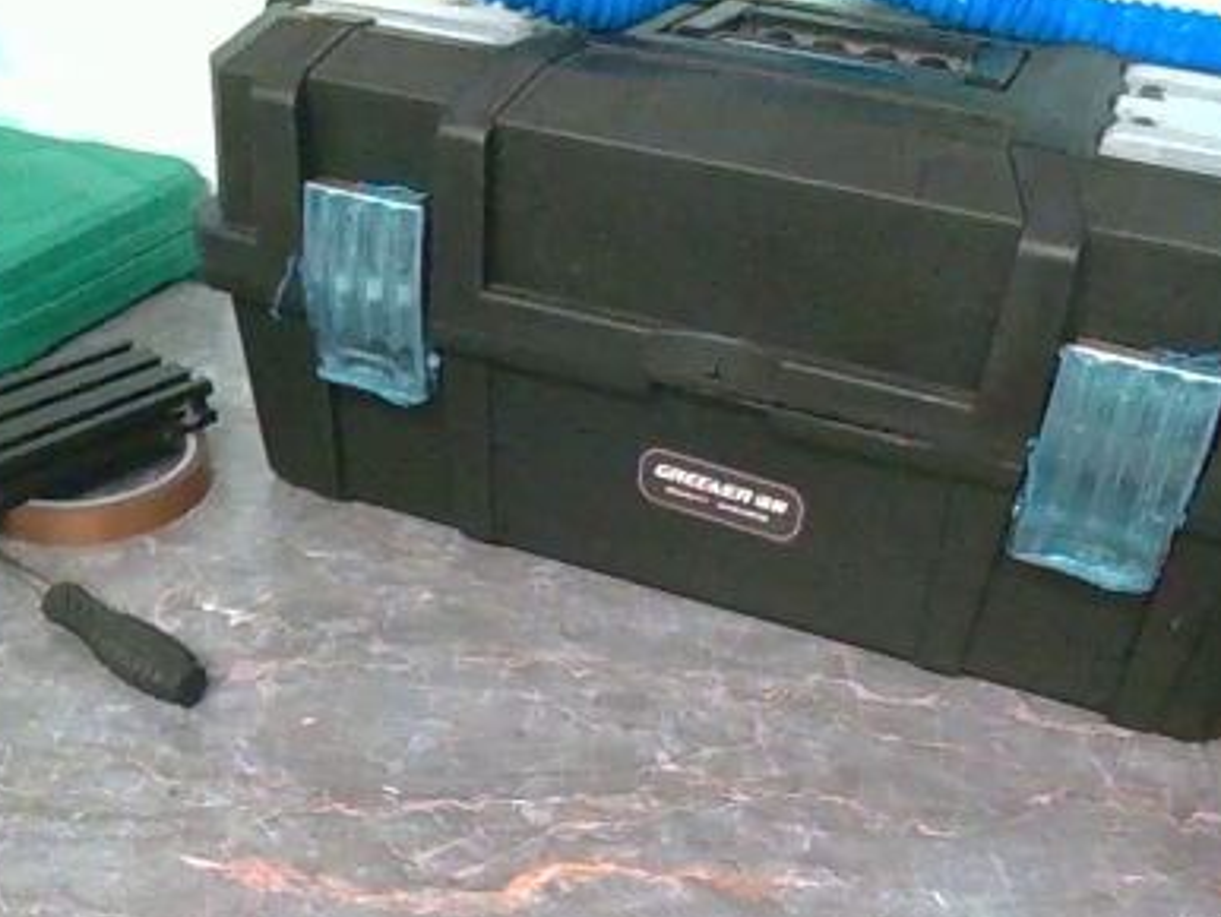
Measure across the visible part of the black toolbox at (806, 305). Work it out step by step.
True span ≈ 22.0 cm
Edge pixels: (736, 609), (873, 21)
Apparent span = √((873 − 736)² + (609 − 21)²) = 604 px
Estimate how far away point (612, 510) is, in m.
0.45
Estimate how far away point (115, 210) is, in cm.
59.5
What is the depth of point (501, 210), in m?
0.39
